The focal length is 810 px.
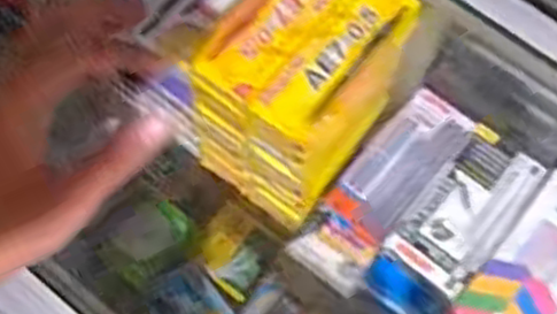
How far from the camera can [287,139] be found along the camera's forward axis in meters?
0.58

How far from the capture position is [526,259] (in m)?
0.65

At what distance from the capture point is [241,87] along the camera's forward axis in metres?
0.60

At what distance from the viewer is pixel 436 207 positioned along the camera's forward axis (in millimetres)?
660

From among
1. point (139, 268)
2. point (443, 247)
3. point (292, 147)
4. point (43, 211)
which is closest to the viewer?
point (43, 211)

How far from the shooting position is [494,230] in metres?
0.66

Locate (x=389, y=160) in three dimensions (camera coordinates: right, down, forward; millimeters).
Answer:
(93, 3, 676)

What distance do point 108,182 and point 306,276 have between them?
0.54 meters

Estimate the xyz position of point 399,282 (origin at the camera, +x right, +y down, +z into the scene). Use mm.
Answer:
(98, 102, 659)

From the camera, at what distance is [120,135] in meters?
0.38

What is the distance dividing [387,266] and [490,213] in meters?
0.09

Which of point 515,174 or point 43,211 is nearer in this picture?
point 43,211

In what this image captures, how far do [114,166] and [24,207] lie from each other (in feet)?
0.15

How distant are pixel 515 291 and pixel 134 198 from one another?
17.48 inches

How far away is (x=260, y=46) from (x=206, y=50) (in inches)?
1.59

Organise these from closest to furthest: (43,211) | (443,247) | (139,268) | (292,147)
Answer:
(43,211) → (292,147) → (443,247) → (139,268)

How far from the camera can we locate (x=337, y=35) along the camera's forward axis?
1.964 ft

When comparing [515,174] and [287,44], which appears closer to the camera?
[287,44]

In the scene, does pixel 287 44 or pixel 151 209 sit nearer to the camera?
pixel 287 44

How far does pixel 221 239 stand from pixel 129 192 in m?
0.12

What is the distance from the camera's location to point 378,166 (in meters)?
0.68

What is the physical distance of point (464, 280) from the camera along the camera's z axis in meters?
0.64

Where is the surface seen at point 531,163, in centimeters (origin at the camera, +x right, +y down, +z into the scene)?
(20.9, 0.6, 67.0)
